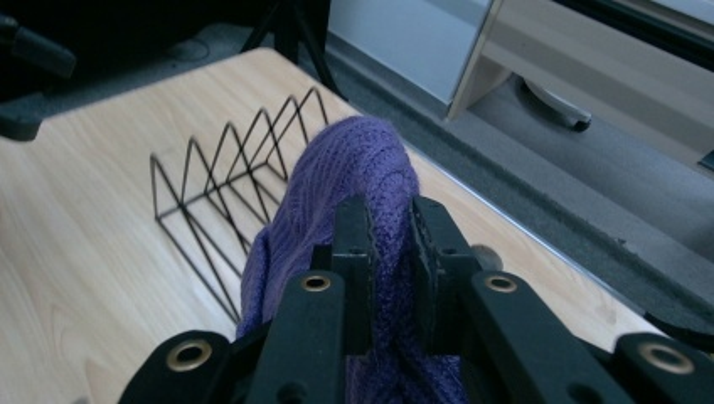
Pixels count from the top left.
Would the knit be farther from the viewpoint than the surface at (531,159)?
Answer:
no
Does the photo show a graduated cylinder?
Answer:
no
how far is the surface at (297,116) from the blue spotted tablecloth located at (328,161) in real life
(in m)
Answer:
not in the image
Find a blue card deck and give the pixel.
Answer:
not in frame
